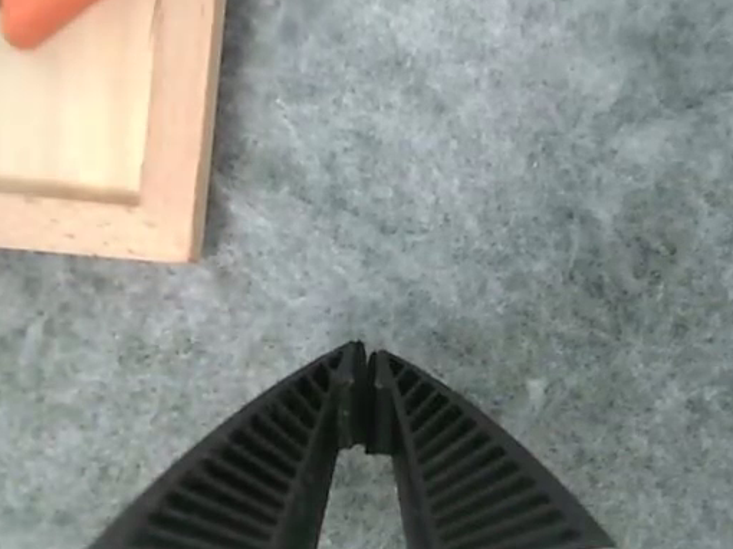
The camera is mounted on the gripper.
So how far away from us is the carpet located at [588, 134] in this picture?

13.5 centimetres or so.

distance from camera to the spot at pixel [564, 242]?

I'd say 13.5 centimetres.

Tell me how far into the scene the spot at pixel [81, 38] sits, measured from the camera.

Depth: 12.4 centimetres.

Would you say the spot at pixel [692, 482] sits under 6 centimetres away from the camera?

nope

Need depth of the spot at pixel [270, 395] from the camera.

The camera is 10.9 centimetres from the spot at pixel [270, 395].

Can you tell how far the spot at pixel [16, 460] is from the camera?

Approximately 13.0 centimetres.

